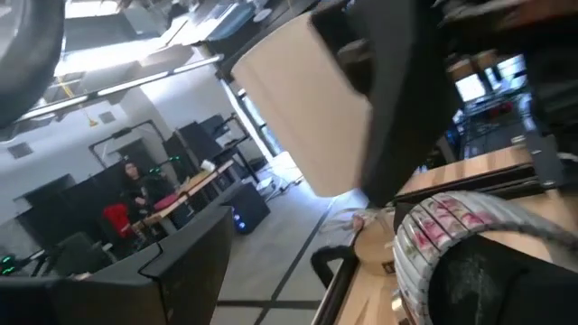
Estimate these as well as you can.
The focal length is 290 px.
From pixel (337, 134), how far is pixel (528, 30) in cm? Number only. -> 31.5
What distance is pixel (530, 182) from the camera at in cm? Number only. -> 46.0
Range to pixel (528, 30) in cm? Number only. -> 10.0
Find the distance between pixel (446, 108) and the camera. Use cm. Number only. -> 10.2
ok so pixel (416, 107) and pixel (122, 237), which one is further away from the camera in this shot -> pixel (122, 237)
